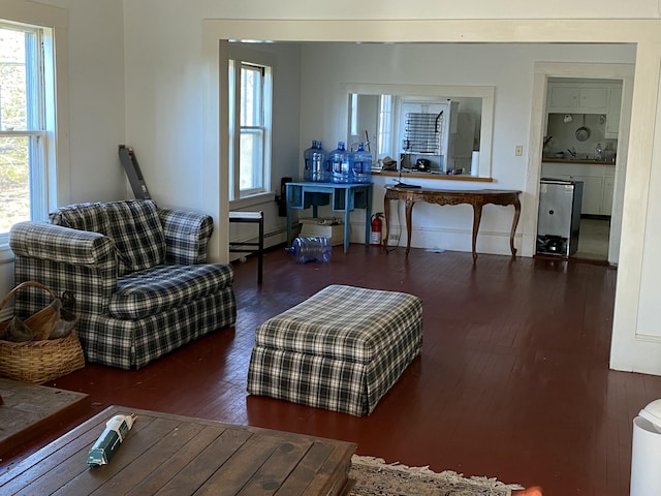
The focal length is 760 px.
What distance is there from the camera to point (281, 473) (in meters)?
2.26

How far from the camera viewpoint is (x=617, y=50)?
7.66m

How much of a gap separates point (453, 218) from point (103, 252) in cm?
515

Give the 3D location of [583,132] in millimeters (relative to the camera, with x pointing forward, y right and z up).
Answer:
(11727, 3904, 1780)

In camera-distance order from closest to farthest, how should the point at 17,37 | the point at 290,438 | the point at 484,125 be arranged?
the point at 290,438 → the point at 17,37 → the point at 484,125

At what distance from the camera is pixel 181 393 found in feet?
12.9

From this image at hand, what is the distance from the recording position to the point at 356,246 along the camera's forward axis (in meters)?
8.63

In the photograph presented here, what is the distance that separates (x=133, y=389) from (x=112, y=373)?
0.91 feet

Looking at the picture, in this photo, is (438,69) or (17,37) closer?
(17,37)

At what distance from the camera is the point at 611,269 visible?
7.63 metres

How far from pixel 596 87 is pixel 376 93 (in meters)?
4.16

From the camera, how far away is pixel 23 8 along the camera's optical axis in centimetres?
444

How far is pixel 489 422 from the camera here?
12.0 feet

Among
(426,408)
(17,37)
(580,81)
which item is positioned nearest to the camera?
(426,408)

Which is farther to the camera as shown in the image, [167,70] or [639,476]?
[167,70]

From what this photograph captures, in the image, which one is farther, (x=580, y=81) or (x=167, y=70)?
(x=580, y=81)

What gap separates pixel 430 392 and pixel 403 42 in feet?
7.25

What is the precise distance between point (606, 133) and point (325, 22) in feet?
24.3

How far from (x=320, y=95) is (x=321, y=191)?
1383mm

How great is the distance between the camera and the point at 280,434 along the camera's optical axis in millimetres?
2561

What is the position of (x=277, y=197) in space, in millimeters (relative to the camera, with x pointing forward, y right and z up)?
(8398, -589, 555)

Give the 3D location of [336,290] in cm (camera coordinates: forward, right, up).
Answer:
(459, 3, -26)

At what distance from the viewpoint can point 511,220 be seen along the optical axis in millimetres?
8312
